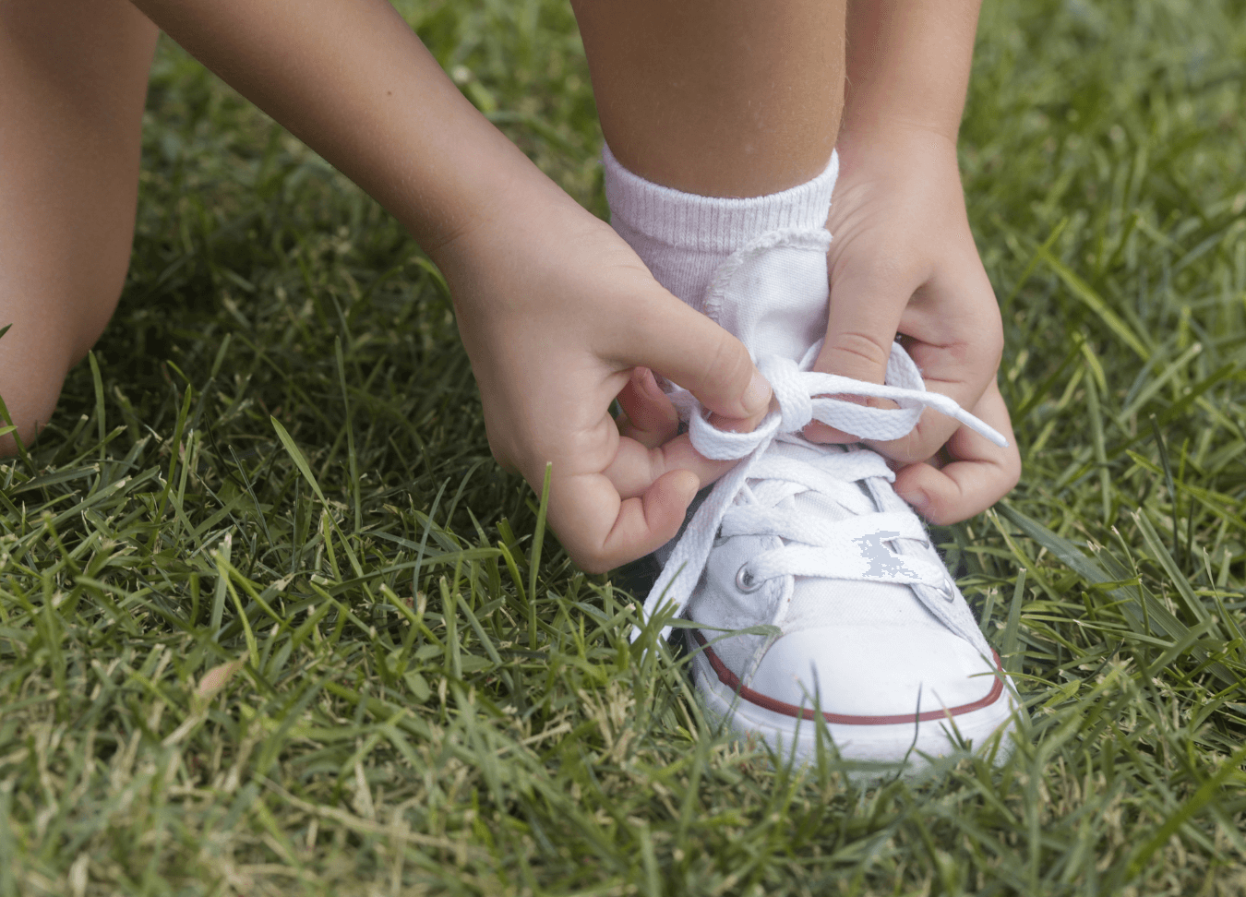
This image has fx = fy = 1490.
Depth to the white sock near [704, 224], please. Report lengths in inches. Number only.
15.5
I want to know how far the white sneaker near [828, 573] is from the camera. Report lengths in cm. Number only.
38.9
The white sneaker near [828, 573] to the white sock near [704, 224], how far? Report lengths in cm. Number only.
9.7
